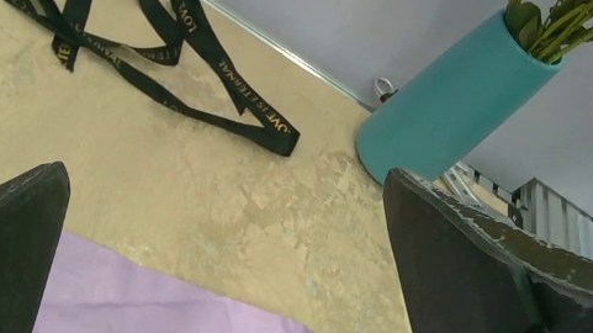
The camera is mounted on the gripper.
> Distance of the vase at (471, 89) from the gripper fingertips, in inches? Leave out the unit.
15.1
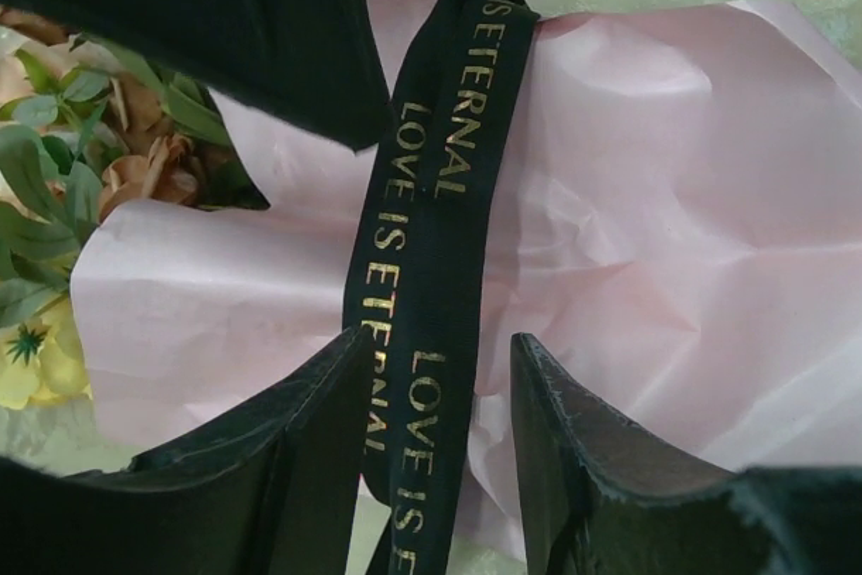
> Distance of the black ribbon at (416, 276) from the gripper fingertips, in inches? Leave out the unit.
1.4
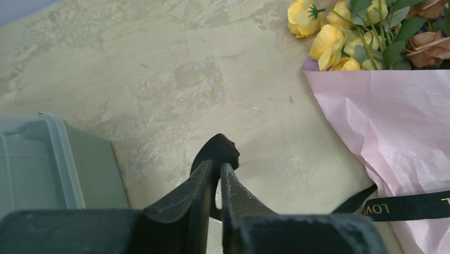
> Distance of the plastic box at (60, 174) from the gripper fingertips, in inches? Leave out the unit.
7.2
